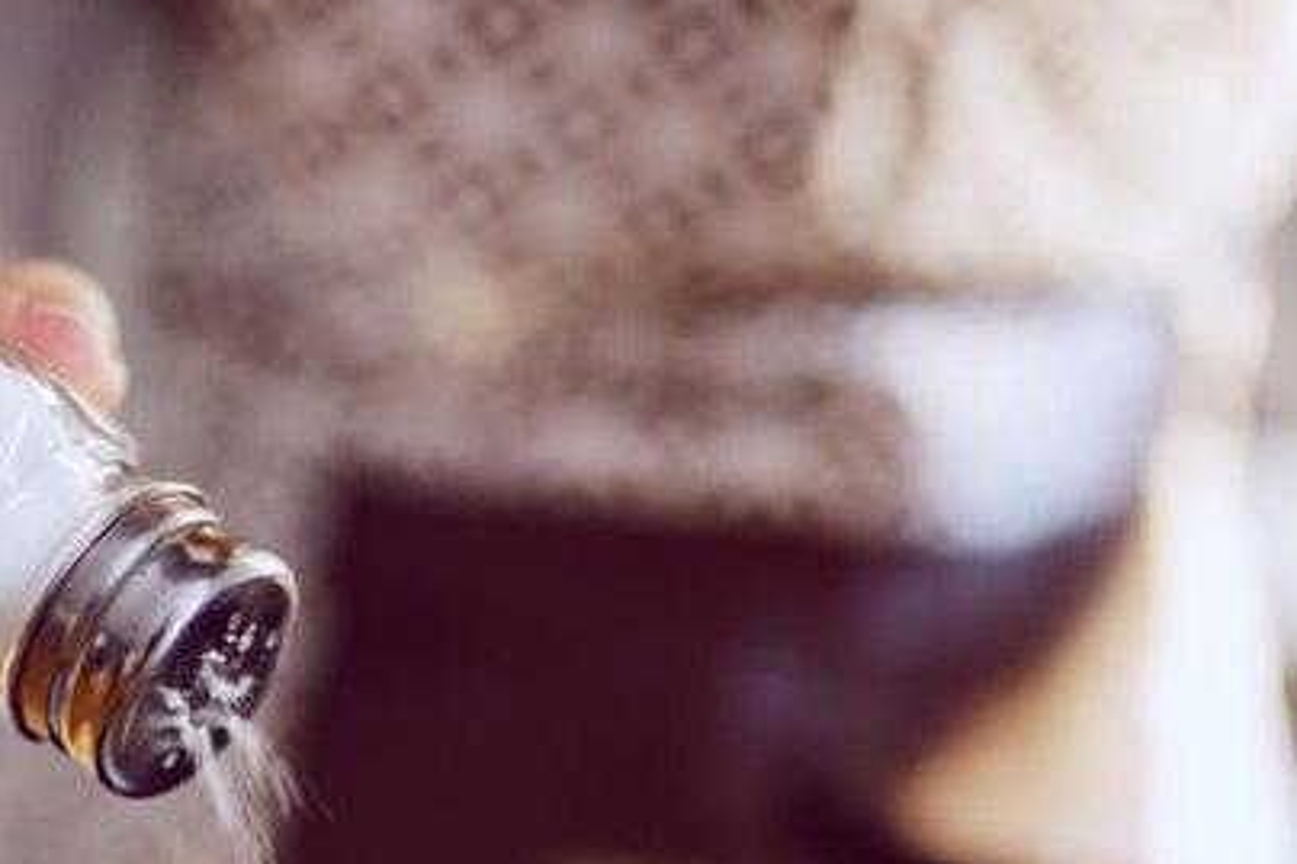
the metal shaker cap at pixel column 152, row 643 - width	3.3 centimetres
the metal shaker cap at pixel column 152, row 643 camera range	50.9 centimetres
